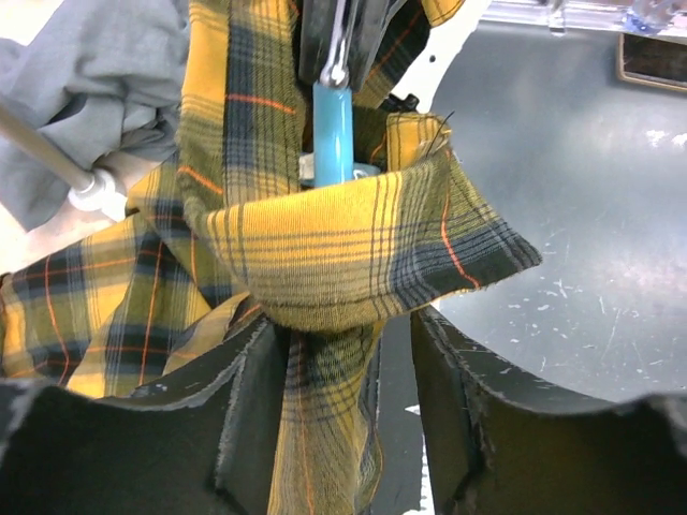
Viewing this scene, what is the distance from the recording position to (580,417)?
42 mm

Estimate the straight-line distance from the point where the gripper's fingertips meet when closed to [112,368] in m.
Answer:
0.370

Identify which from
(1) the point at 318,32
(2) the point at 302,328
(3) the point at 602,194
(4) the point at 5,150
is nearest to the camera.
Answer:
(1) the point at 318,32

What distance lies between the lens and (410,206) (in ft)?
0.379

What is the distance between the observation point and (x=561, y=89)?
1.961 ft

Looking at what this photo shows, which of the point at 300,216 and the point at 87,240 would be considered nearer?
the point at 300,216

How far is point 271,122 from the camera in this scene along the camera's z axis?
0.414 ft

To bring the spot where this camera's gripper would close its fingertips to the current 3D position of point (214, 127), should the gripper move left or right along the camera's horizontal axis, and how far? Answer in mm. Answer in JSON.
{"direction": "left", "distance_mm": 41}

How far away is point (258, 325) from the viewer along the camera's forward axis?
0.117 m

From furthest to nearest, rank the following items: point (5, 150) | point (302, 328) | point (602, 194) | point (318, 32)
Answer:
1. point (602, 194)
2. point (5, 150)
3. point (302, 328)
4. point (318, 32)

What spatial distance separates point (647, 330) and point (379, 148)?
1.697ft

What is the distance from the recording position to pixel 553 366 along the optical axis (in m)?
0.492

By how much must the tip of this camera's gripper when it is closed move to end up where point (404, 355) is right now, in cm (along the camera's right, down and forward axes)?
(6.4, 9.5, 34.1)

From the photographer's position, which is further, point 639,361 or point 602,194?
point 602,194

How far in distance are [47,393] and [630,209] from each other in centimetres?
65.6

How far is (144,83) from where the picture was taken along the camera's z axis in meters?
0.443

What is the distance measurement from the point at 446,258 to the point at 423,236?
1.2cm

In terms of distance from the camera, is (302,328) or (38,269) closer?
(302,328)

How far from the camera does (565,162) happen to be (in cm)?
56.6

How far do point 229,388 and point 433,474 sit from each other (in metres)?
0.064

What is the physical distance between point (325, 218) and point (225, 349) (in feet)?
0.131

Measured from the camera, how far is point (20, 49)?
47.9cm

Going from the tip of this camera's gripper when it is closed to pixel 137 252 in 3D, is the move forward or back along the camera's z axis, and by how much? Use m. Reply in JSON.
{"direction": "forward", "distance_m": 0.305}

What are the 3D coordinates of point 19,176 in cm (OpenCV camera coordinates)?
(-34.1, -8.5, 43.0)

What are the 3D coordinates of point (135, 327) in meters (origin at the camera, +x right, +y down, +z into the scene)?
(-0.221, 0.072, 0.431)

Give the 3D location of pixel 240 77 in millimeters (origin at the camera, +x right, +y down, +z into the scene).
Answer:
(-32, -54, 125)

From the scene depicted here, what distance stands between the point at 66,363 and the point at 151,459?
0.492 meters
